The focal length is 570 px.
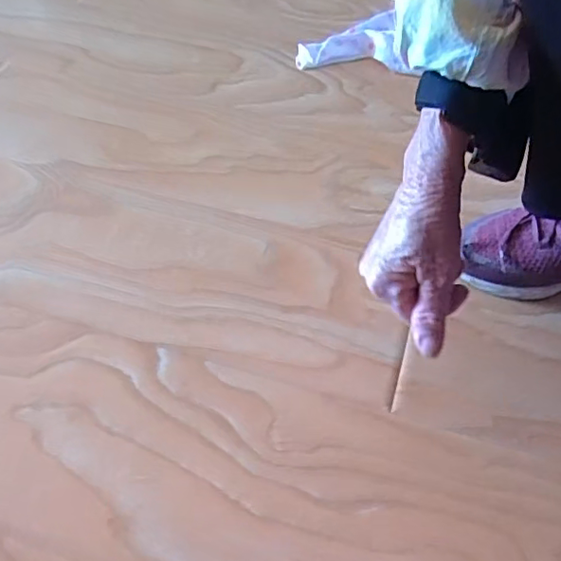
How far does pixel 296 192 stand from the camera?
0.62m

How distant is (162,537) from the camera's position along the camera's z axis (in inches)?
16.34

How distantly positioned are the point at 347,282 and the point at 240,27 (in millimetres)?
506

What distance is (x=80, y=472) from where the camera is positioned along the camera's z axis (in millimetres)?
449

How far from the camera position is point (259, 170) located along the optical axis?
25.43 inches

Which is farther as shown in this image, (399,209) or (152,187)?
(152,187)

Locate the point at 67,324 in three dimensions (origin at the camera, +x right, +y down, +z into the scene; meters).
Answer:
(-0.190, 0.039, 0.527)

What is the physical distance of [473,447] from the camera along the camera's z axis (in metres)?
0.44

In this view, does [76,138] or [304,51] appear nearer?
[76,138]

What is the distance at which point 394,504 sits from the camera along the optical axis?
421 millimetres

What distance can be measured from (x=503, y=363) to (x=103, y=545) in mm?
343

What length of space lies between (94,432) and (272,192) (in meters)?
0.30

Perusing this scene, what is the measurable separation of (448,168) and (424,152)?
0.02m

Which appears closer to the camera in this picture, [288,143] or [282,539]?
[282,539]

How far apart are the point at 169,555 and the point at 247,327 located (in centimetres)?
18.9

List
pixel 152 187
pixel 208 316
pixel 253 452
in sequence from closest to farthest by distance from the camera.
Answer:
1. pixel 253 452
2. pixel 208 316
3. pixel 152 187

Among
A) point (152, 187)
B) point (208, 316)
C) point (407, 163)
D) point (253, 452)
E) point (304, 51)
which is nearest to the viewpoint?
point (407, 163)

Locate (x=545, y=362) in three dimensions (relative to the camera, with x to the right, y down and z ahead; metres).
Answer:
(0.231, 0.071, 0.487)

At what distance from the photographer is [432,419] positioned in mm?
459

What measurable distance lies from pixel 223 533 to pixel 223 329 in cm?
17.0

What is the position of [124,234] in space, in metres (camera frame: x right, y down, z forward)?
(-0.160, -0.048, 0.598)

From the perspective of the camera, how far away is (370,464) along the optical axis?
0.44 meters

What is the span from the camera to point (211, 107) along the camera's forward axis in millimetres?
721
